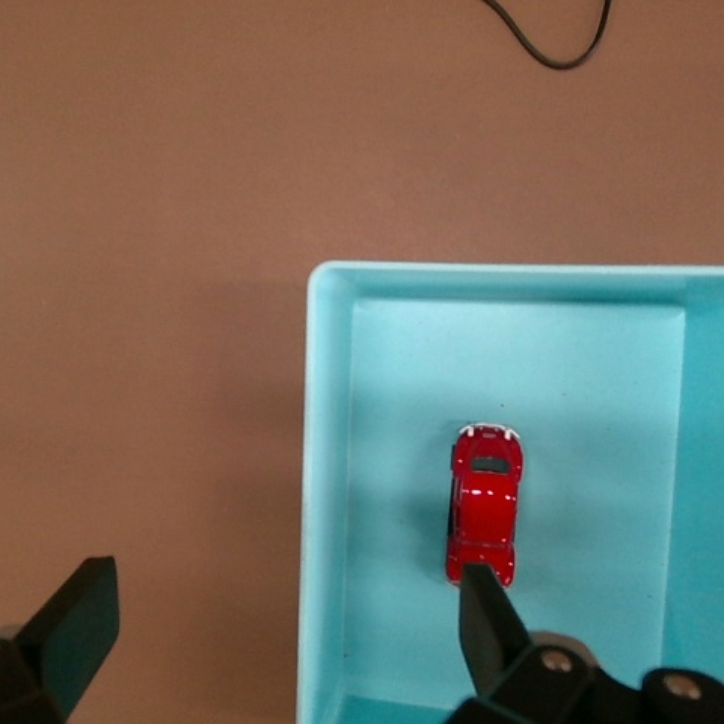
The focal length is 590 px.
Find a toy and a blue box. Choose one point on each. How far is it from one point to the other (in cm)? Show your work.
Toy: at (487, 453), depth ≈ 37.5 cm
Blue box: at (638, 380), depth ≈ 38.3 cm
Gap in the image plane ≈ 11.2 cm
Depth gap = 38.3 - 37.5 = 0.8 cm
Distance = sqrt(gap in the image plane^2 + depth gap^2) = sqrt(11.2^2 + 0.8^2) = 11.2 cm
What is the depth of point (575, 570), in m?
0.397
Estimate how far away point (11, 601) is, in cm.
47.2
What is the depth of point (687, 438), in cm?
36.8
